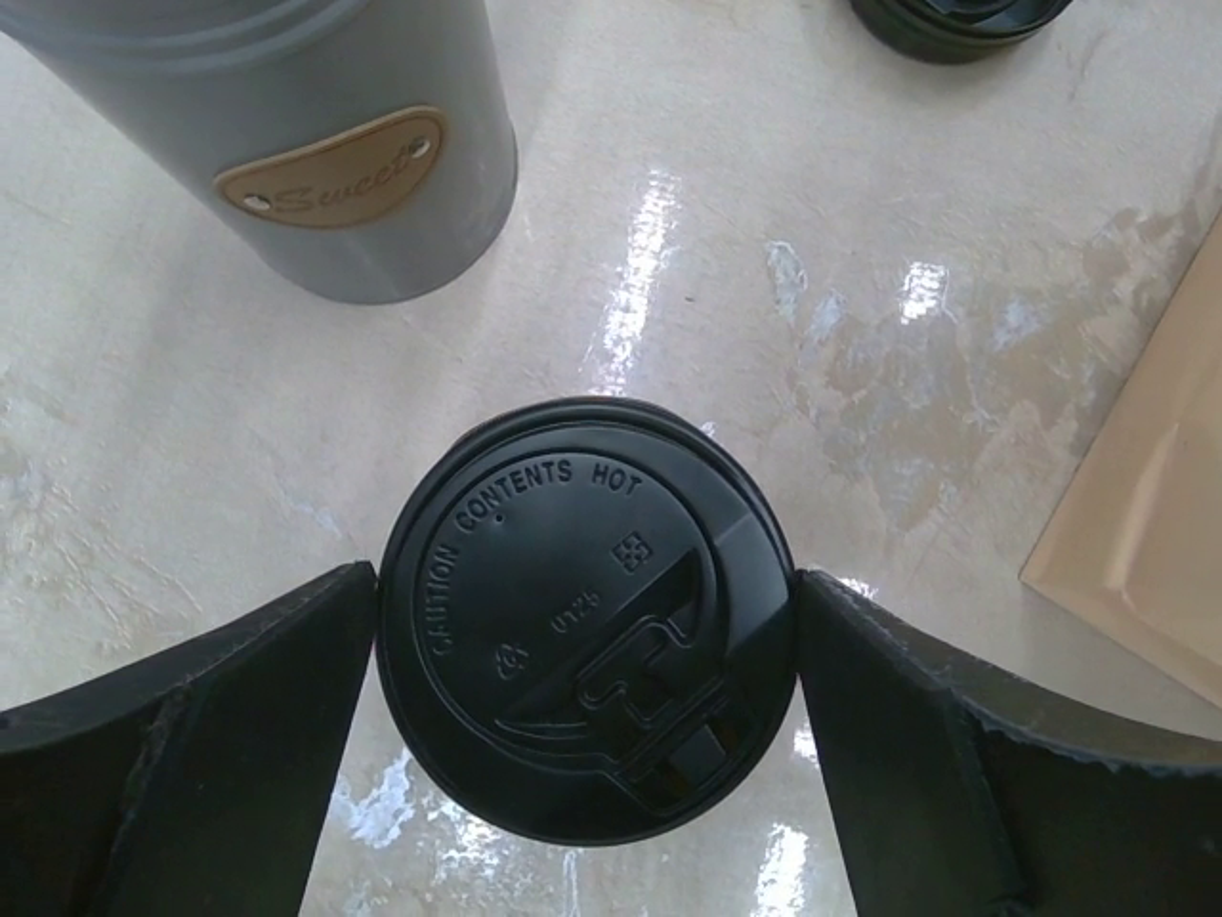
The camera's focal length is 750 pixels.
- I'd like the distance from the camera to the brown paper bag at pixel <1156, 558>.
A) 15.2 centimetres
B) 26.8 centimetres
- B) 26.8 centimetres
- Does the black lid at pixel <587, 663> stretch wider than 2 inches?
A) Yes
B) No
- A) Yes
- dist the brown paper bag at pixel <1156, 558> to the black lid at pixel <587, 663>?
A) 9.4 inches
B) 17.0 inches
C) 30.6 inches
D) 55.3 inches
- A) 9.4 inches
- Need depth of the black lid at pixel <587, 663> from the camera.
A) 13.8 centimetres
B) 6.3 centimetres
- A) 13.8 centimetres
